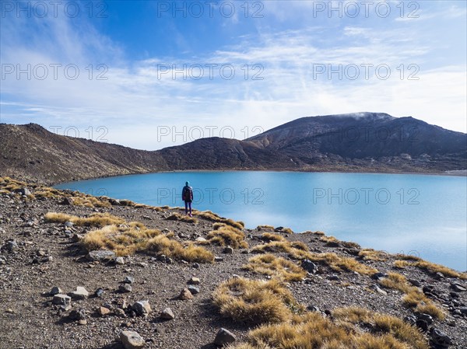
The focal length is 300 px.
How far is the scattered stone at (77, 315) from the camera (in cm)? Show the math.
Opposite edges: (68, 316), (85, 314)
Physical size: about 29.7 cm
Apparent size = sqrt((85 - 68)^2 + (316 - 314)^2) = 17 px
Distance from the camera = focal length * physical size / apparent size = 300 * 29.7 / 17 = 524.1 cm
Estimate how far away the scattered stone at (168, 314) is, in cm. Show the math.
Opposite edges: (160, 315), (174, 315)
Physical size: about 26.7 cm
Apparent size = 174 - 160 = 14 px
Distance from the camera = focal length * physical size / apparent size = 300 * 26.7 / 14 = 572.1 cm
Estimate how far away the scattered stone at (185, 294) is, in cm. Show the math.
Opposite edges: (178, 296), (193, 296)
Physical size: about 31.4 cm
Apparent size = 193 - 178 = 15 px
Distance from the camera = focal length * physical size / apparent size = 300 * 31.4 / 15 = 628.0 cm
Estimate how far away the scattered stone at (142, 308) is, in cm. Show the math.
Opposite edges: (131, 307), (151, 307)
Physical size: about 36.3 cm
Apparent size = 151 - 131 = 20 px
Distance from the camera = focal length * physical size / apparent size = 300 * 36.3 / 20 = 544.5 cm
